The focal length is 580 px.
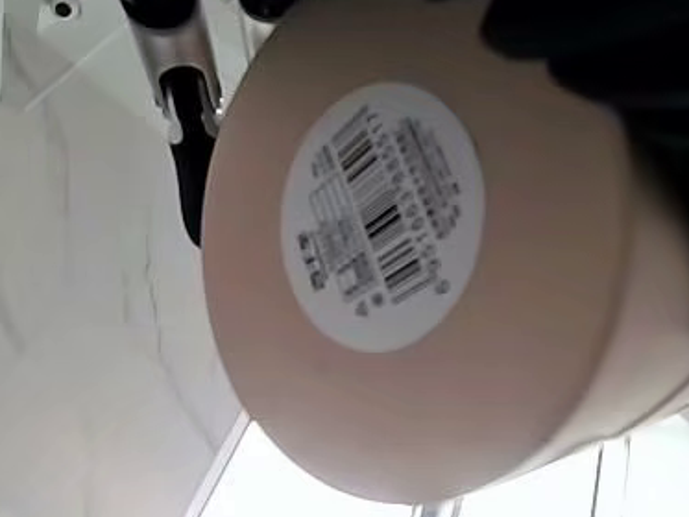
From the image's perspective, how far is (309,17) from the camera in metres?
0.088

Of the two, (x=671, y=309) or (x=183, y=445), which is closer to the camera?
(x=671, y=309)

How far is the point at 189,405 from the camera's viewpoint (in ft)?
4.472

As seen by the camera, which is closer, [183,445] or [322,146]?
[322,146]

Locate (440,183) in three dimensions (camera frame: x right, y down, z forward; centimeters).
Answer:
(1.2, -1.0, 7.3)

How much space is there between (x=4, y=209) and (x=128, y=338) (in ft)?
1.284

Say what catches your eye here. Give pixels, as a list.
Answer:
- round white barcode sticker [385,216]

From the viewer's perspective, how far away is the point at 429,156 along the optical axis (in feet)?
0.241

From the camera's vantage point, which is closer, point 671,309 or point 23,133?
point 671,309

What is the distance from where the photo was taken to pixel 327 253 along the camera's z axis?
0.278 feet

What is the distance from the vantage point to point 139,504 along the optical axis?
1269 millimetres

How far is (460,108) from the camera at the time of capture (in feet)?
0.233

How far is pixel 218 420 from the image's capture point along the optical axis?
138.5cm

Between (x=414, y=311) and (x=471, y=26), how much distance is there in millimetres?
36

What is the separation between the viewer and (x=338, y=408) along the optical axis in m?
0.086

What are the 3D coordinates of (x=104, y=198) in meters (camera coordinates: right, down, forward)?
(-0.576, -0.144, 1.403)

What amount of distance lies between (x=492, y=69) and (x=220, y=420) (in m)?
1.417

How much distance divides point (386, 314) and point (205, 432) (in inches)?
54.71
